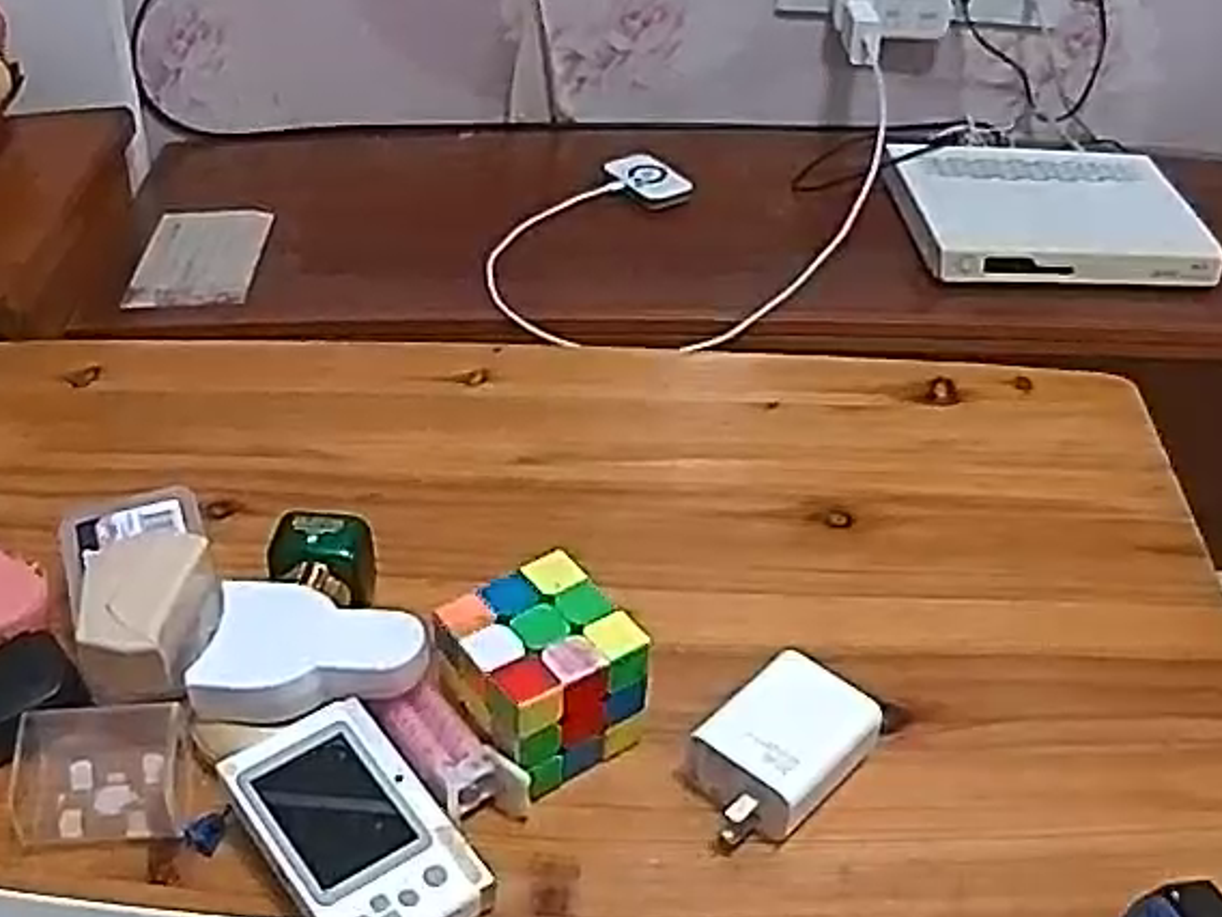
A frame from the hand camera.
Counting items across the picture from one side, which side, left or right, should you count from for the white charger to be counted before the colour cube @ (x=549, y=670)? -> right
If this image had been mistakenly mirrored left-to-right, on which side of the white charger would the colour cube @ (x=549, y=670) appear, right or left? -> right
